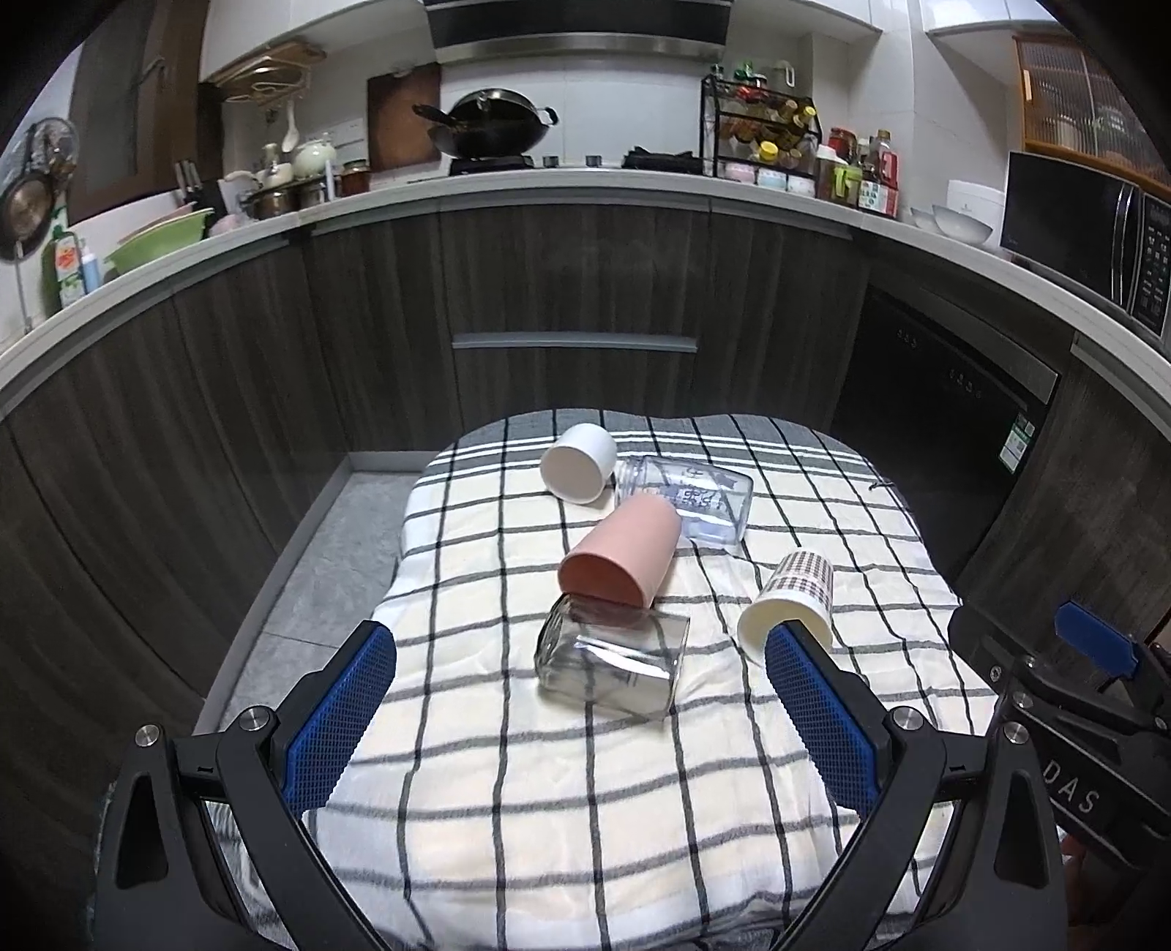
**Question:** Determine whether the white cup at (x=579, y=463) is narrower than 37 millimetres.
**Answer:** no

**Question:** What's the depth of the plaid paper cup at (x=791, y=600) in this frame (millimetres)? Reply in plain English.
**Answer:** Its depth is about 280 millimetres.

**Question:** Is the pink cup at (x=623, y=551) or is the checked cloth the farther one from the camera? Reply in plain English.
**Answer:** The pink cup, I'd say.

